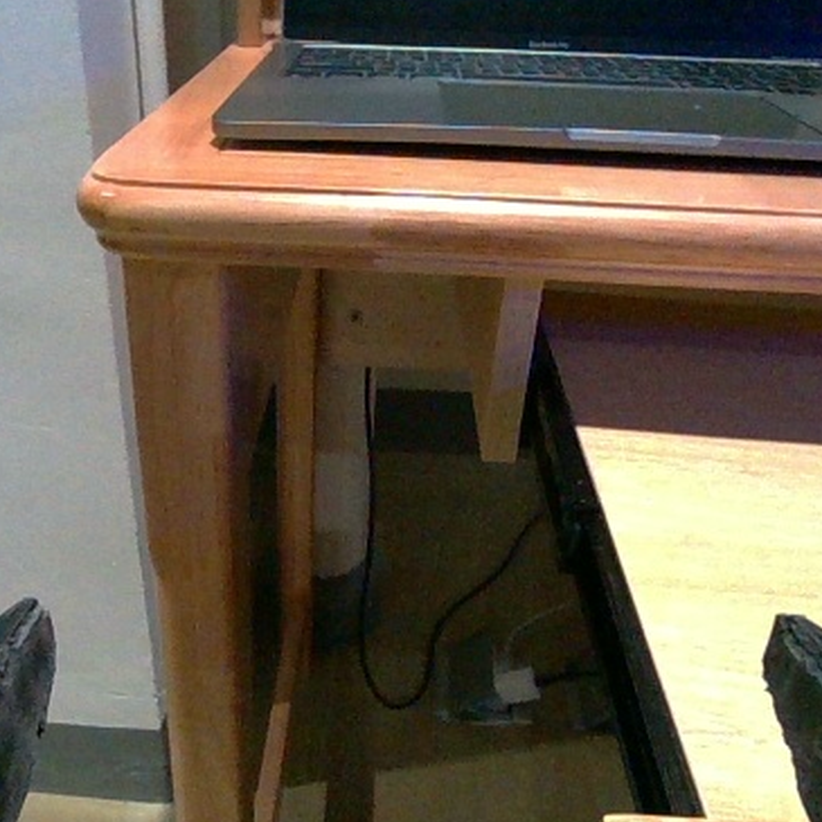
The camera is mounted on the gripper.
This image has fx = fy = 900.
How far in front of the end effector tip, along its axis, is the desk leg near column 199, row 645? 24 centimeters
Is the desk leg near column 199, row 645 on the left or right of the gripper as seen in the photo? left
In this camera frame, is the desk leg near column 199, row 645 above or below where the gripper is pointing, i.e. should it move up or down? down
